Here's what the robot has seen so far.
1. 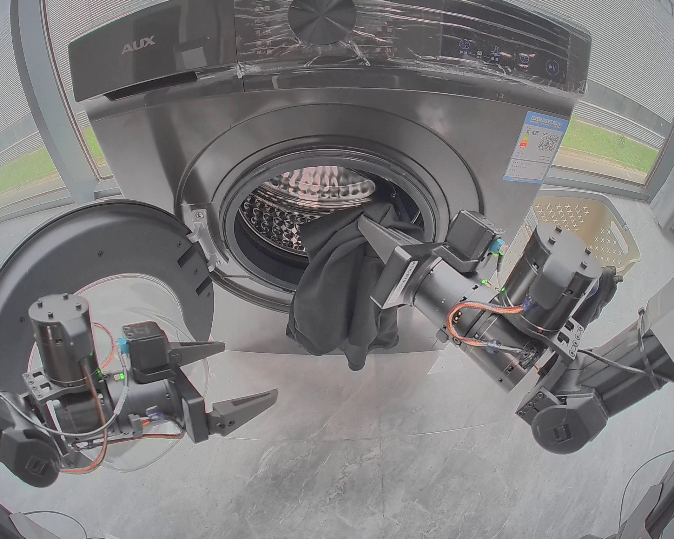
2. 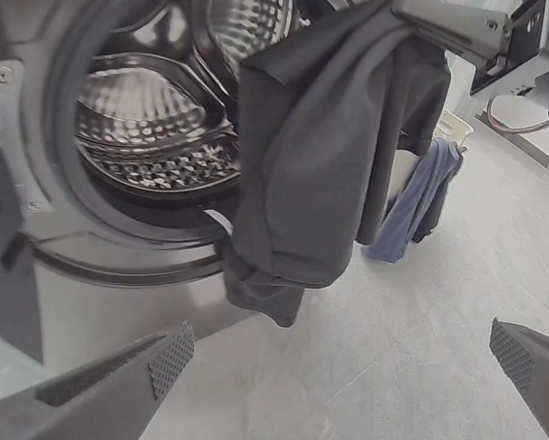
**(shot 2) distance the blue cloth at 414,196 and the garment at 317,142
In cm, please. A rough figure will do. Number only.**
60

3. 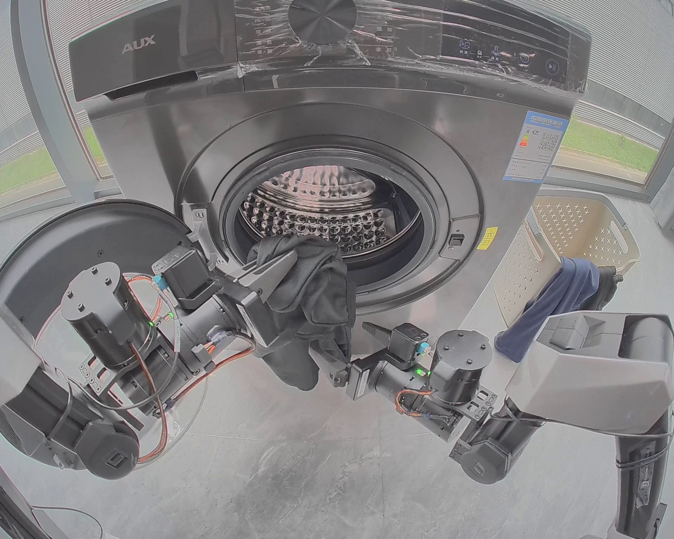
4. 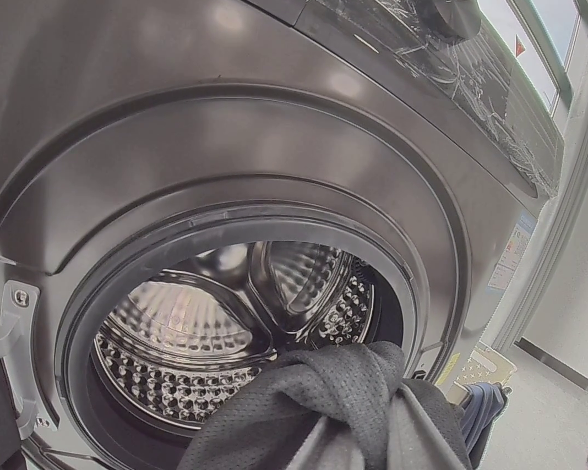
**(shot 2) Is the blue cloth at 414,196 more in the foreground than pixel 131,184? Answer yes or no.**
no

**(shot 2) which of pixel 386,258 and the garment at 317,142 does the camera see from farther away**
pixel 386,258

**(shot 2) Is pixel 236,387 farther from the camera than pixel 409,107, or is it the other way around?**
pixel 236,387

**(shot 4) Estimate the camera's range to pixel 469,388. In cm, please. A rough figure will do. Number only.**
49

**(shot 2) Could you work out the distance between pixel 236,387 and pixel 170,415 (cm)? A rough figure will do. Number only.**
12

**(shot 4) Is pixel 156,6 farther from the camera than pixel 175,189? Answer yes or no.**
no

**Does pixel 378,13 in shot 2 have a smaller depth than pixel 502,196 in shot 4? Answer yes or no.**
yes

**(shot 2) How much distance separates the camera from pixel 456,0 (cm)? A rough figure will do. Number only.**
29

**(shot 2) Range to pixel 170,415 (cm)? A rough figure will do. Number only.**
50

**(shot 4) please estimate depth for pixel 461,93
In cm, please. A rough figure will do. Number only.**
17

